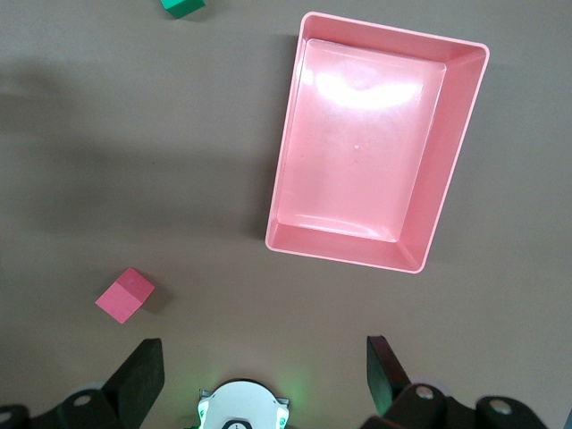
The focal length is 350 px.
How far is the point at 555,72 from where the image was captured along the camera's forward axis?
52.7cm

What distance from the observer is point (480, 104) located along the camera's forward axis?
544 millimetres

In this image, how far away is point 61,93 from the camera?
552 millimetres

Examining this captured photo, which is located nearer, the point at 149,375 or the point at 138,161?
the point at 149,375

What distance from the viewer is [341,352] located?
0.685 meters

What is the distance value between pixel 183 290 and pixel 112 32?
0.448 m

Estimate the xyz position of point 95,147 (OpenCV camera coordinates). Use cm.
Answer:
(-32.4, -11.6, 57.7)

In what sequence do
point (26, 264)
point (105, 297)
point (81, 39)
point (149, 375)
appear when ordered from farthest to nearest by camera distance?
1. point (26, 264)
2. point (105, 297)
3. point (81, 39)
4. point (149, 375)

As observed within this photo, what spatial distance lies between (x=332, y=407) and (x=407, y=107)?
0.610 metres

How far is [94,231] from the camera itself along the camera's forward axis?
621 millimetres

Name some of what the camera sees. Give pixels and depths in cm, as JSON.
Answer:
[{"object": "pink bin", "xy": [375, 142], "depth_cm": 56.4}]

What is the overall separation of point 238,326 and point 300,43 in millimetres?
507

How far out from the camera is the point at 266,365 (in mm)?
698

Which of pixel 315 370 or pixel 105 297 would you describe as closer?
pixel 105 297

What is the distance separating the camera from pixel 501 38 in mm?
516

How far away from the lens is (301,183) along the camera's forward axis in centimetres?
58.8

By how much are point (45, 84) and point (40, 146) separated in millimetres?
101

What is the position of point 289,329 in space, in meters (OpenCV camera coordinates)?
(0.002, 0.221, 0.672)
